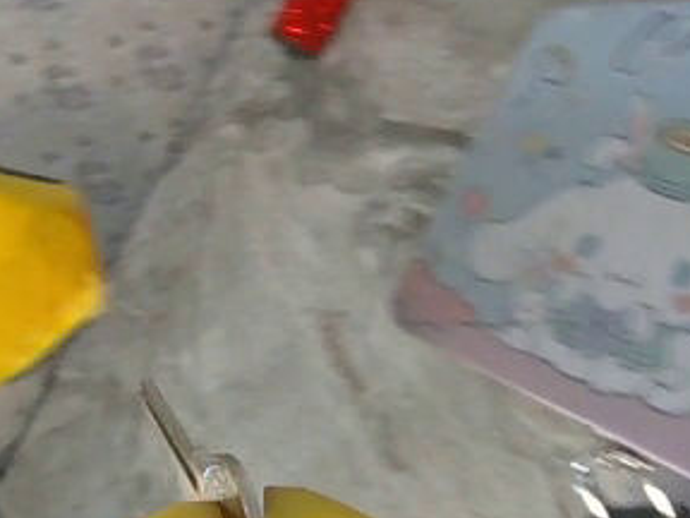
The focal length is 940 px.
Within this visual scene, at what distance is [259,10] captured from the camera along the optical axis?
2.518 ft

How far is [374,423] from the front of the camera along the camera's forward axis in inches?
16.99

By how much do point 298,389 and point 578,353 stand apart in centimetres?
24.1

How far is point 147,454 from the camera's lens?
0.57 metres

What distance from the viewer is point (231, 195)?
65.1cm

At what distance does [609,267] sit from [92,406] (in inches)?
19.11

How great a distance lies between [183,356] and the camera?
598mm

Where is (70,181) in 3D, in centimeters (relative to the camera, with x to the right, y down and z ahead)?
(-23.5, -6.6, 77.7)

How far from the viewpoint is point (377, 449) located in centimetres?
42.3

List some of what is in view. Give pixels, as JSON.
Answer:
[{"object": "key", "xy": [185, 459]}]

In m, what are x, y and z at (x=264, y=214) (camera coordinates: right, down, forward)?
(-0.053, -0.029, 0.603)

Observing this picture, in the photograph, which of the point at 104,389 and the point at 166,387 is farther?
the point at 104,389

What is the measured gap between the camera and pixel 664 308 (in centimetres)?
25.2

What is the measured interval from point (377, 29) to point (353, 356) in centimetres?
23.5

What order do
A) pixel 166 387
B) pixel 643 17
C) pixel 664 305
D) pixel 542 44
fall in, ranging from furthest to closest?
pixel 166 387, pixel 542 44, pixel 643 17, pixel 664 305

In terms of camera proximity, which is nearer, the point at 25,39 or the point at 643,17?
the point at 643,17

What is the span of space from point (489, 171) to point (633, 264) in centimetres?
7.5

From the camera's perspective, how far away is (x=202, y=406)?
55.2 cm
